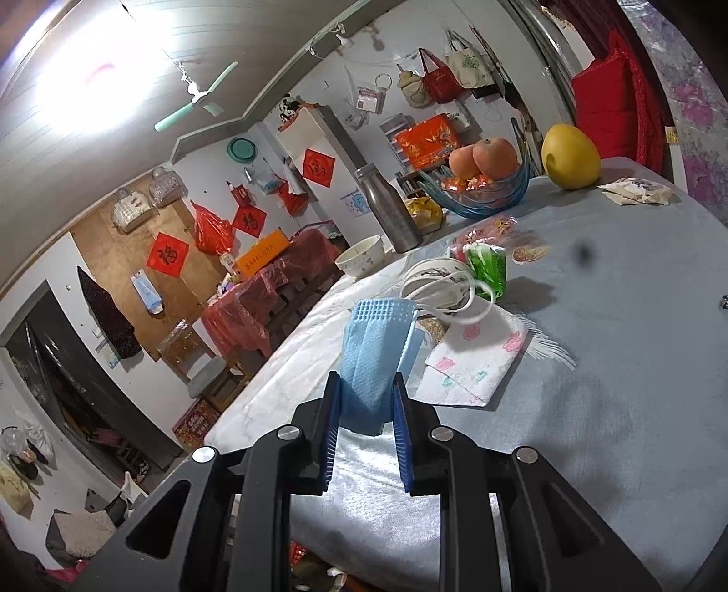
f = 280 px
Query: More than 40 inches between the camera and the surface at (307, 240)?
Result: yes
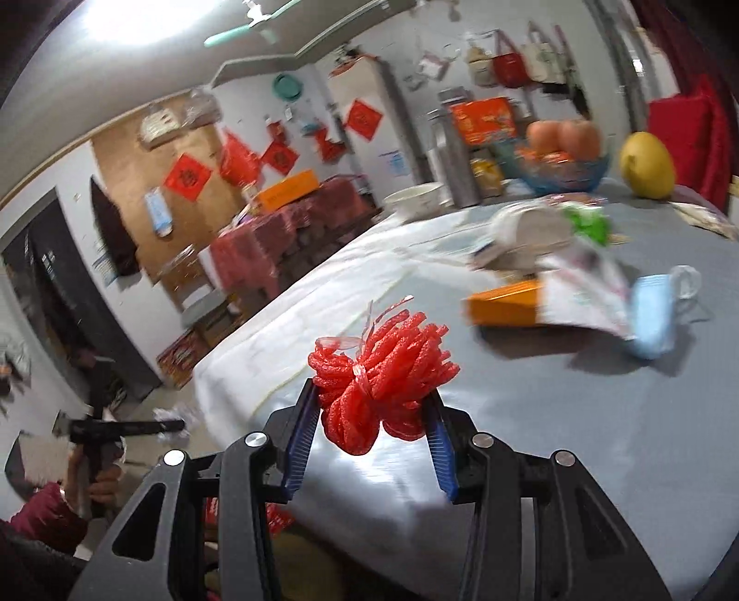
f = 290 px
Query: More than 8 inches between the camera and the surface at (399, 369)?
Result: no
